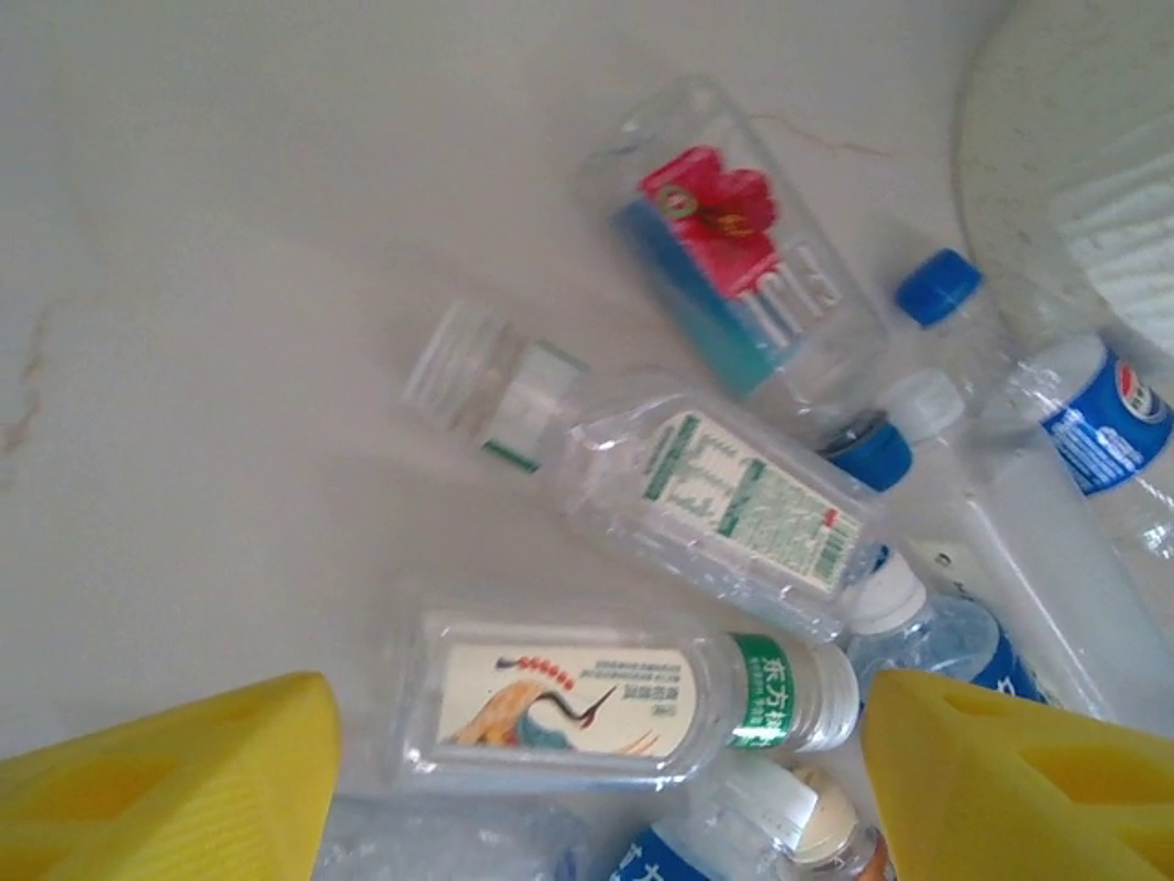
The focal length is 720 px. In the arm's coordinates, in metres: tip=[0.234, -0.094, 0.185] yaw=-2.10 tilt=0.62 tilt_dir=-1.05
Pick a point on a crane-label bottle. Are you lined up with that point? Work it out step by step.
Crane-label bottle: at (606, 698)
Going straight down, the gripper lands at: (462, 598)
Error right in the image ≈ 0.040 m
Error up in the image ≈ -0.030 m
Image right, in the arm's axes = (cos(yaw), sin(yaw)) = (cos(-2.10), sin(-2.10)) = (-0.505, -0.863)
Image up, in the arm's axes = (-sin(yaw), cos(yaw)) = (0.863, -0.505)
Move = error right × image right + error up × image up = 0.040 × (-0.505, -0.863) + (-0.030) × (0.863, -0.505) = (-0.046, -0.019) m
New position = tip + move = (0.234, -0.094) + (-0.046, -0.019) = (0.188, -0.113) m
Distance to move = √((-0.046)² + (-0.019)²) = 0.050 m
Lined up (within 0.02 m)? 0.050 ≥ 0.02, so no
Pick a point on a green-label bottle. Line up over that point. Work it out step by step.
Green-label bottle: at (707, 485)
Going straight down, the gripper lands at: (462, 598)
Error right in the image ≈ 0.074 m
Error up in the image ≈ 0.032 m
Image right, in the arm's axes = (cos(yaw), sin(yaw)) = (cos(-2.10), sin(-2.10)) = (-0.505, -0.863)
Image up, in the arm's axes = (-sin(yaw), cos(yaw)) = (0.863, -0.505)
Move = error right × image right + error up × image up = 0.074 × (-0.505, -0.863) + 0.032 × (0.863, -0.505) = (-0.010, -0.080) m
New position = tip + move = (0.234, -0.094) + (-0.010, -0.080) = (0.224, -0.174) m
Distance to move = √((-0.010)² + (-0.080)²) = 0.081 m
Lined up already (within 0.02 m)? 0.081 ≥ 0.02, so no
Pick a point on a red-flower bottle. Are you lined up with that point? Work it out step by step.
Red-flower bottle: at (734, 257)
Going straight down, the gripper lands at: (462, 598)
Error right in the image ≈ 0.089 m
Error up in the image ≈ 0.107 m
Image right, in the arm's axes = (cos(yaw), sin(yaw)) = (cos(-2.10), sin(-2.10)) = (-0.505, -0.863)
Image up, in the arm's axes = (-sin(yaw), cos(yaw)) = (0.863, -0.505)
Move = error right × image right + error up × image up = 0.089 × (-0.505, -0.863) + 0.107 × (0.863, -0.505) = (0.047, -0.131) m
New position = tip + move = (0.234, -0.094) + (0.047, -0.131) = (0.281, -0.225) m
Distance to move = √(0.047² + (-0.131)²) = 0.139 m
Lined up (within 0.02 m)? 0.139 ≥ 0.02, so no
